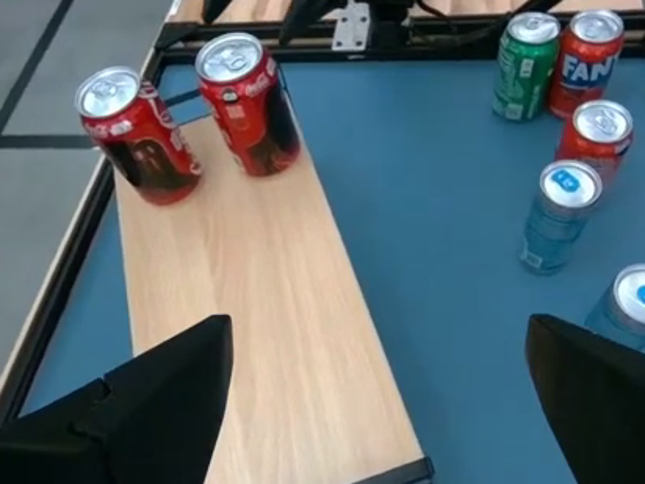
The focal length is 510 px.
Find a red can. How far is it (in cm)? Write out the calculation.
Location: (595, 33)
Edges: (559, 57), (610, 70)
Span in pixels = √((610 − 559)² + (70 − 57)²) = 53 px
Physical span ≈ 6.0 cm
Distance = focal length × physical span ÷ span in pixels = 510 × 6.0 ÷ 53 = 57.7 cm
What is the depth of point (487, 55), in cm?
73.1
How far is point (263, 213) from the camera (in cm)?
47.6
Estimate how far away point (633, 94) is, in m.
0.671
